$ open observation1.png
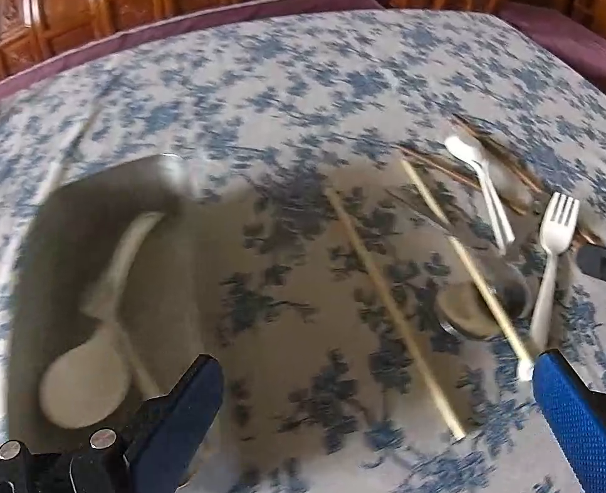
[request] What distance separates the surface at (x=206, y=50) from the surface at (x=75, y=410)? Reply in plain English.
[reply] The distance from the surface at (x=206, y=50) to the surface at (x=75, y=410) is 49.8 cm.
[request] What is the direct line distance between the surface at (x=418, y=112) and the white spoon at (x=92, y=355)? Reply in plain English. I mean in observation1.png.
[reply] The segment joining the surface at (x=418, y=112) and the white spoon at (x=92, y=355) has a length of 34.6 cm.
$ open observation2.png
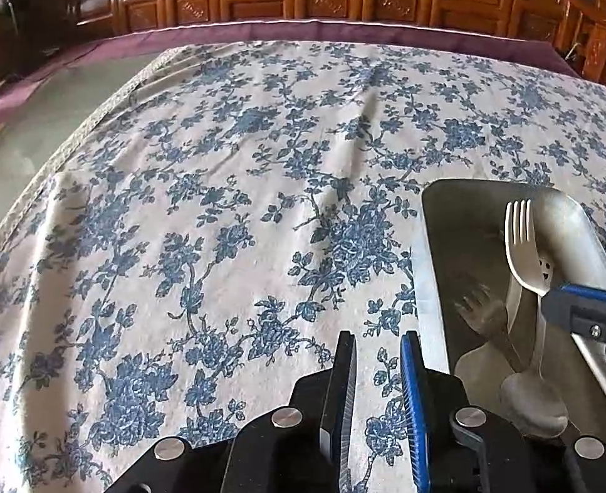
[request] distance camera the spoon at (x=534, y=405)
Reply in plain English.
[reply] The spoon at (x=534, y=405) is at a depth of 15.6 cm.
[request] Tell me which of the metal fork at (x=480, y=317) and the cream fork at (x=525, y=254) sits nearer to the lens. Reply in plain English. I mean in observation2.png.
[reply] Of the two, the metal fork at (x=480, y=317) and the cream fork at (x=525, y=254), the one nearest the camera is the cream fork.
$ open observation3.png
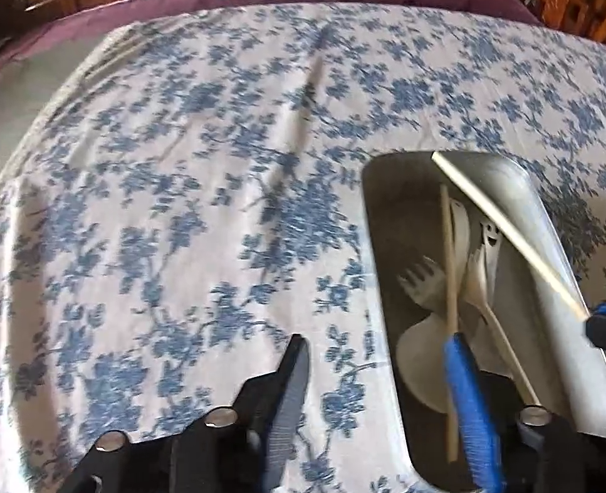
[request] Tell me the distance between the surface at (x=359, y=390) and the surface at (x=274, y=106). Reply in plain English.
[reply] The straight-line distance between the surface at (x=359, y=390) and the surface at (x=274, y=106) is 28.5 cm.
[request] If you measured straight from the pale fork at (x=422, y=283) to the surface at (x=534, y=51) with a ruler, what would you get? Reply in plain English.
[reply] Straight-line distance, the pale fork at (x=422, y=283) to the surface at (x=534, y=51): 47.9 cm.
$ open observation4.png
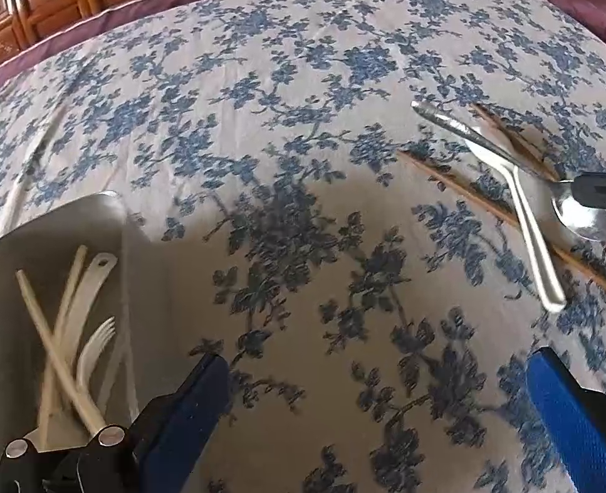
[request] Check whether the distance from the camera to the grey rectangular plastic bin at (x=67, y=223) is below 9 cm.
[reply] Nope
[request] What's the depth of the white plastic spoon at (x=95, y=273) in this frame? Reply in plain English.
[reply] The range from the camera to the white plastic spoon at (x=95, y=273) is 21.0 cm.
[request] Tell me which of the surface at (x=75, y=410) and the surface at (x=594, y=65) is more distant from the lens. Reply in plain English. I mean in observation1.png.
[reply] When the surface at (x=75, y=410) and the surface at (x=594, y=65) are compared by camera distance, the farther is the surface at (x=594, y=65).
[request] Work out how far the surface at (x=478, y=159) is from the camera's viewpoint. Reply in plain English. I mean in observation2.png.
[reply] Looking through the camera, the surface at (x=478, y=159) is about 34.6 cm away.
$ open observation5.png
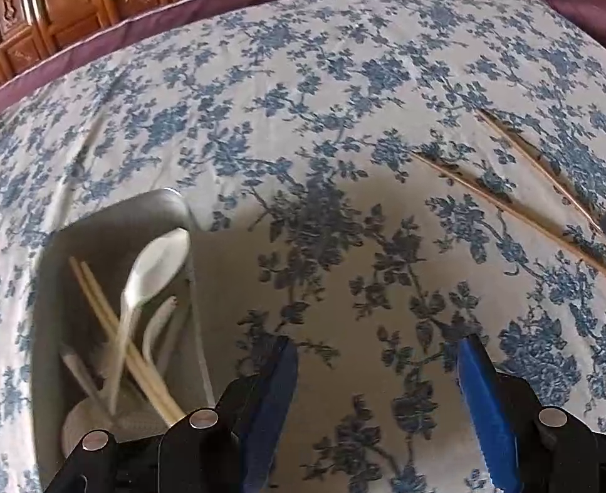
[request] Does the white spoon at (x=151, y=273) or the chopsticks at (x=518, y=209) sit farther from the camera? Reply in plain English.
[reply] In terms of distance to the camera, between the white spoon at (x=151, y=273) and the chopsticks at (x=518, y=209) the larger belongs to the chopsticks.
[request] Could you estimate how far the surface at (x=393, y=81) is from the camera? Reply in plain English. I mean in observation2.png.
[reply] The range from the camera to the surface at (x=393, y=81) is 47.4 cm.
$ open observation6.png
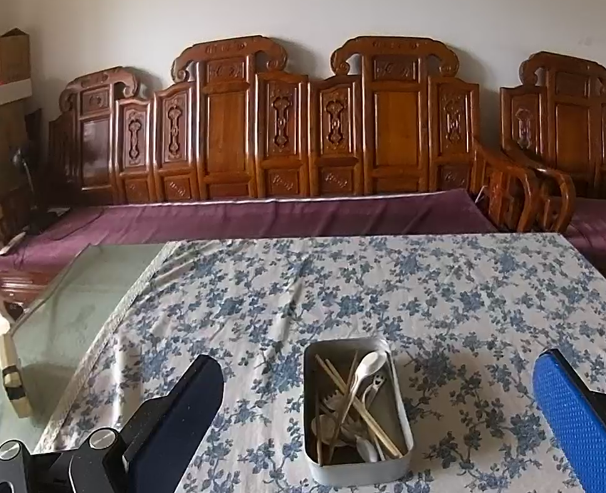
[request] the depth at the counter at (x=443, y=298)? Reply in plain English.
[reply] From where the picture was taken, the counter at (x=443, y=298) is about 69.5 cm away.
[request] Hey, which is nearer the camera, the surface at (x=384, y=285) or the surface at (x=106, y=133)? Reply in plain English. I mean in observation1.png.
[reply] Of the surface at (x=384, y=285) and the surface at (x=106, y=133), the shallower in depth is the surface at (x=384, y=285).
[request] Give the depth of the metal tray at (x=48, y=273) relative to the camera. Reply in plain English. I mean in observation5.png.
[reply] The camera sees the metal tray at (x=48, y=273) at a depth of 22.5 cm.
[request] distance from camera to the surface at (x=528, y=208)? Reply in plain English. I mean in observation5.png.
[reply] Measured from the camera, the surface at (x=528, y=208) is 24.6 cm away.
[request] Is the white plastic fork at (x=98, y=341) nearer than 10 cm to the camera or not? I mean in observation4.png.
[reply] Nope
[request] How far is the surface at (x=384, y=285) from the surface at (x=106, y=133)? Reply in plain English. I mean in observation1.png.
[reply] Straight-line distance, the surface at (x=384, y=285) to the surface at (x=106, y=133): 34.9 cm.
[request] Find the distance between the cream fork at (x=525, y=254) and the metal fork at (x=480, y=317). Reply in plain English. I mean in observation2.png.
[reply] distance from the cream fork at (x=525, y=254) to the metal fork at (x=480, y=317) is roughly 5.0 cm
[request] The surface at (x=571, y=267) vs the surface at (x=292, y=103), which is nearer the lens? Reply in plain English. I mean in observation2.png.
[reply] The nearer to the camera, of the surface at (x=571, y=267) and the surface at (x=292, y=103), is the surface at (x=571, y=267).
